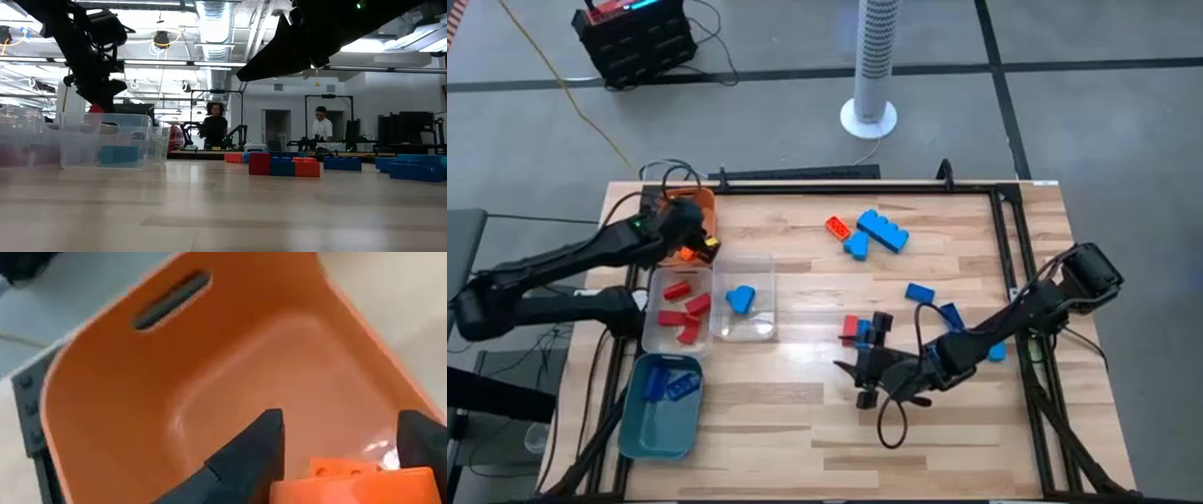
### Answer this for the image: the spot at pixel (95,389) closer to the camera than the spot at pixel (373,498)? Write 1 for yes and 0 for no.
0

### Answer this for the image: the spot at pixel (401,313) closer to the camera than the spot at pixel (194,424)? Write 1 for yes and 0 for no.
1

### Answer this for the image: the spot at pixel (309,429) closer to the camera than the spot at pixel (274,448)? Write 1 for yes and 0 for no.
0

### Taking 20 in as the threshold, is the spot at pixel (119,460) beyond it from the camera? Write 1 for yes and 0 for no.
0

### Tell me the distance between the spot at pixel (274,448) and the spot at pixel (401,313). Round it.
7 in.

